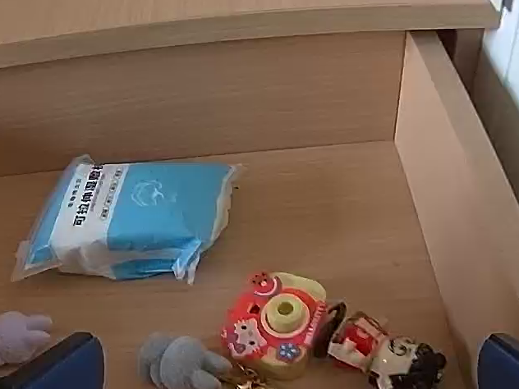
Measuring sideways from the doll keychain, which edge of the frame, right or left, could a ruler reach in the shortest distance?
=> right
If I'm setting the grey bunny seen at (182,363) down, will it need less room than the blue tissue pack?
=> yes
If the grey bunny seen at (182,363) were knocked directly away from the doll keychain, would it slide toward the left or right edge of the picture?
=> left
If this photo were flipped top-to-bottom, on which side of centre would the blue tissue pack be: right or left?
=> left
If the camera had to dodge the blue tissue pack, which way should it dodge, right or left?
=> right
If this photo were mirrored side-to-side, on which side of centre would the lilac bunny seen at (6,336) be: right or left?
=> right
